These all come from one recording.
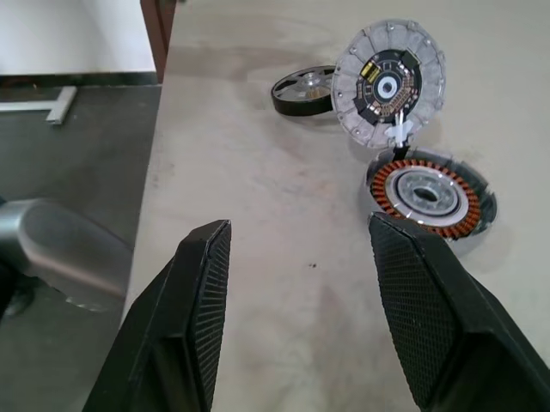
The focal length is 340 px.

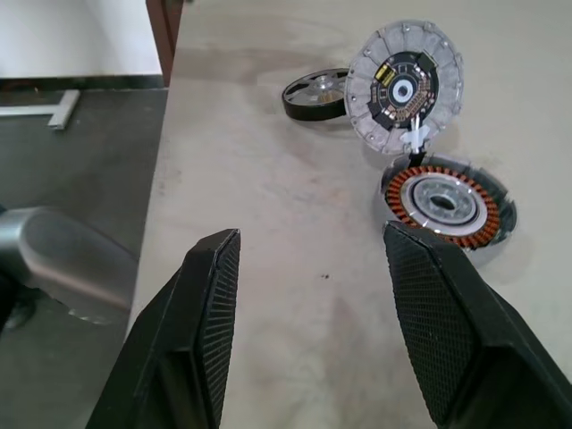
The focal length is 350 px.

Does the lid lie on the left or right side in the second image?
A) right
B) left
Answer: A
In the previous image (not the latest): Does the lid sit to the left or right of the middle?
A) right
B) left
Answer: A
